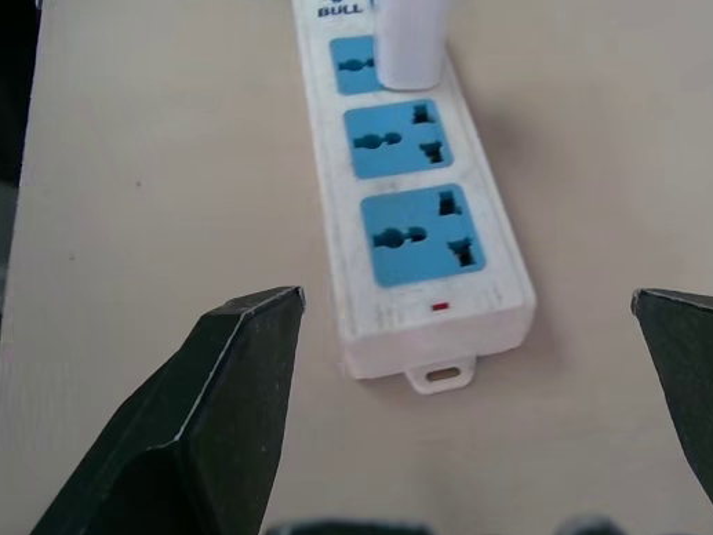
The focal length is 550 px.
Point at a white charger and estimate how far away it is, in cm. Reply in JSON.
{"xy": [410, 3], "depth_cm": 18.1}
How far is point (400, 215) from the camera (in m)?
0.176
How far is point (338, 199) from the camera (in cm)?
17.8
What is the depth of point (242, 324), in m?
0.075
